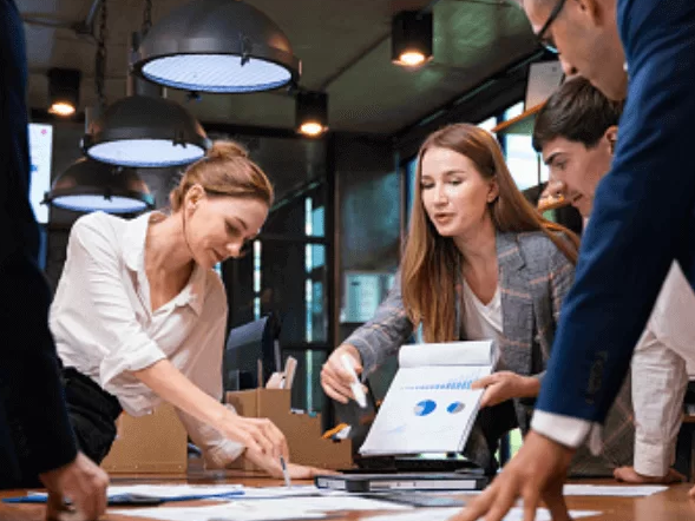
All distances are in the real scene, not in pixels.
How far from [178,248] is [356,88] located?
6.06 m

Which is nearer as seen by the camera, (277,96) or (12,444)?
(12,444)

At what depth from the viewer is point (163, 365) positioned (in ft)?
8.12

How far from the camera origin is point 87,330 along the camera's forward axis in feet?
8.47

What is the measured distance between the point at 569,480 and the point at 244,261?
26.4ft

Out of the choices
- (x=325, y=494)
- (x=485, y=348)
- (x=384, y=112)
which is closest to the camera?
(x=325, y=494)

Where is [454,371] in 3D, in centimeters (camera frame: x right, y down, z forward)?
(21, 22, 209)

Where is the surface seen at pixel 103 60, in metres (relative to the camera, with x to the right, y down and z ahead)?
(-1.72, -1.41, 7.44)

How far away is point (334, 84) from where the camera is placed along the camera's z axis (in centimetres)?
862

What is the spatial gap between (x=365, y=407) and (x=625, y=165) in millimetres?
1402

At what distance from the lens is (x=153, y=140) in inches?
186

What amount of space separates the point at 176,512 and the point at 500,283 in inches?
50.4

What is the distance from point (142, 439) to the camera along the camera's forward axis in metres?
2.96

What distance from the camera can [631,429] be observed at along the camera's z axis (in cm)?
229

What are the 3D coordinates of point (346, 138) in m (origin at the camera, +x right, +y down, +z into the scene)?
(-0.01, -1.17, 10.08)

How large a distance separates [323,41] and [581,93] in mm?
5437

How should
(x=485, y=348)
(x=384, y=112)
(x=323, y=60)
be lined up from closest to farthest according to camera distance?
(x=485, y=348) → (x=323, y=60) → (x=384, y=112)

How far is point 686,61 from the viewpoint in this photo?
41.3 inches

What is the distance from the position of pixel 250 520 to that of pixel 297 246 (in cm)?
884

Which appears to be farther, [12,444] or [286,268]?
[286,268]

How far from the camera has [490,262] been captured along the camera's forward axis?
2.66 meters

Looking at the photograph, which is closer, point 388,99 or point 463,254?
point 463,254

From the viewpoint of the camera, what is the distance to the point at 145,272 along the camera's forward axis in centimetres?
281
